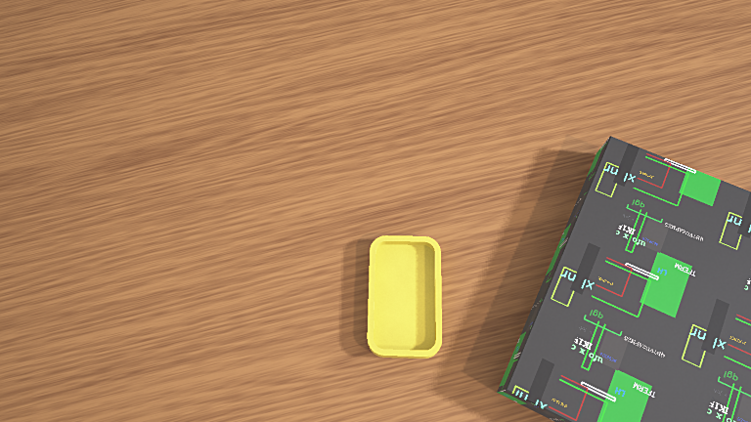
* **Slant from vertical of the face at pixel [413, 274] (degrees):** 90 deg
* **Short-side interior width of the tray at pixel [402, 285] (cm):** 4.3 centimeters
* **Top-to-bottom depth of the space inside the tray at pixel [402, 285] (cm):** 0.8 centimeters
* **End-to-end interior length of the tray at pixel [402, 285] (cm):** 7.8 centimeters
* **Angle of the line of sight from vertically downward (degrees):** 22 deg
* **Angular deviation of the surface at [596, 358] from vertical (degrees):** 90 deg
